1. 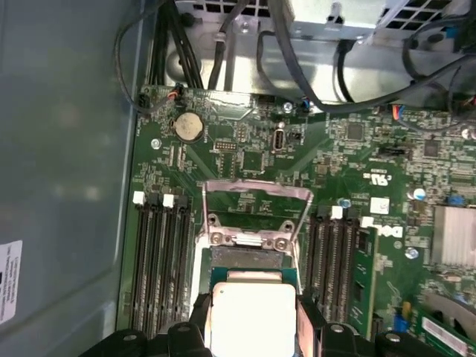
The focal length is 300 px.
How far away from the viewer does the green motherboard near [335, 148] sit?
around 22.0 centimetres
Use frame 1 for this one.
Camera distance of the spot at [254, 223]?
around 21.8 centimetres
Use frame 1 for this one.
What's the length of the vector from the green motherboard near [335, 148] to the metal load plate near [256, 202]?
around 7.0 centimetres
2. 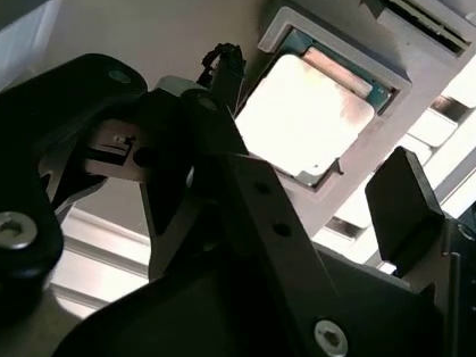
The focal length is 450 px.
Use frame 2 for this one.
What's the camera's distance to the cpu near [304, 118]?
around 16.6 centimetres
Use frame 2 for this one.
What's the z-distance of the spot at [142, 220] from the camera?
around 22.6 centimetres
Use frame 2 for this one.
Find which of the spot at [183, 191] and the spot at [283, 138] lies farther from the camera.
the spot at [283, 138]
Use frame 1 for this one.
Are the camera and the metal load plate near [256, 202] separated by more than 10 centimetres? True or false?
true
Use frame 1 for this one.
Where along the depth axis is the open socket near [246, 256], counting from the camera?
around 21.3 centimetres
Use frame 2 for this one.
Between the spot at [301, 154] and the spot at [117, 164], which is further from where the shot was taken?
the spot at [301, 154]
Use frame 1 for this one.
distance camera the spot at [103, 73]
around 16.7 centimetres
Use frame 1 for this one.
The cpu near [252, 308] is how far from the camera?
around 15.0 centimetres
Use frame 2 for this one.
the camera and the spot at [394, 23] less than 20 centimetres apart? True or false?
true
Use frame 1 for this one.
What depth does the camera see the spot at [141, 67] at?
around 22.2 centimetres
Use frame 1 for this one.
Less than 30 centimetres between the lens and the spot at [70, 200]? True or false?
true
